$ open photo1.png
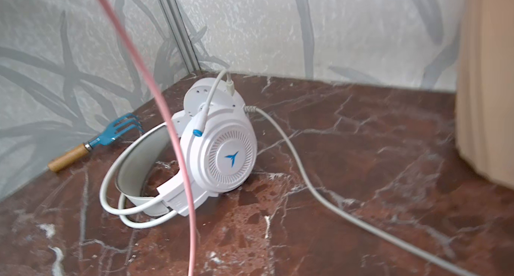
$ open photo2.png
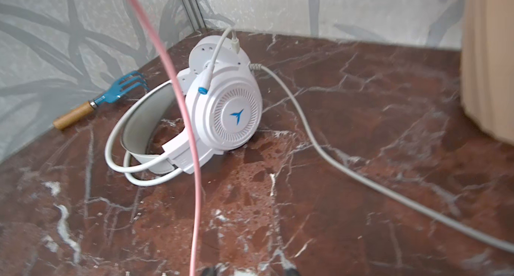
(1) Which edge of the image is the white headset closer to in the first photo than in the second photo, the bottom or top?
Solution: bottom
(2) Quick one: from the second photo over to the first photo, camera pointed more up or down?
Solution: up
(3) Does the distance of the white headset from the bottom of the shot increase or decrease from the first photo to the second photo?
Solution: increase
